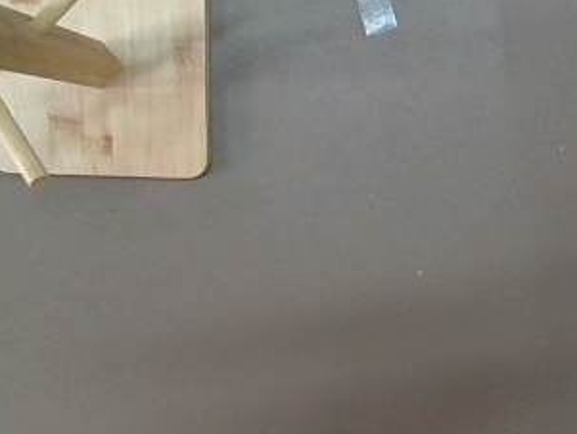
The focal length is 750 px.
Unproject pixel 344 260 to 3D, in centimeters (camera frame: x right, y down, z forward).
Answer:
(4.5, 3.4, 58.4)

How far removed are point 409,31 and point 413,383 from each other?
0.274m

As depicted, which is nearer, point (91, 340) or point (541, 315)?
point (541, 315)

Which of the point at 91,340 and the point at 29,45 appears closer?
the point at 29,45

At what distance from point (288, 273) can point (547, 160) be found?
0.220m

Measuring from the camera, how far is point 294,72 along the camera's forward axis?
57.5 cm

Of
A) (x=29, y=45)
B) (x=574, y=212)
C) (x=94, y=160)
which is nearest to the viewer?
(x=29, y=45)

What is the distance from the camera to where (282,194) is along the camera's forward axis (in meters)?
0.585

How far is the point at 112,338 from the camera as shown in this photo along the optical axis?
612 mm

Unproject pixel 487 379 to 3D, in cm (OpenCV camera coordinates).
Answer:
(16.1, 13.1, 57.9)

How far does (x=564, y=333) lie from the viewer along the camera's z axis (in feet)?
1.866

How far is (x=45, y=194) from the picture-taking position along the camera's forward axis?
0.607 m

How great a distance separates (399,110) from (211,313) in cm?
21.6

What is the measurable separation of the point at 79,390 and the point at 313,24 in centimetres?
34.1

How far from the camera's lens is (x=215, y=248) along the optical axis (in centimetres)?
59.6

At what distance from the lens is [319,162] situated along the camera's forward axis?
57.9cm

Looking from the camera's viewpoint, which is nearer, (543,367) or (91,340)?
(543,367)

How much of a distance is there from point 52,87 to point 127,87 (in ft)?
0.179

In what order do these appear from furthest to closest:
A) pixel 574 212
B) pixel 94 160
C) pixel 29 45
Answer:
1. pixel 94 160
2. pixel 574 212
3. pixel 29 45

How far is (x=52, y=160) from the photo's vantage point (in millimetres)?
600

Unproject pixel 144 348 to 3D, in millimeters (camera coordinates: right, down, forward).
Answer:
(-112, 105, 610)

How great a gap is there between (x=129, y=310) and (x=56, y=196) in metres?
0.101

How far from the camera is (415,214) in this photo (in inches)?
22.60
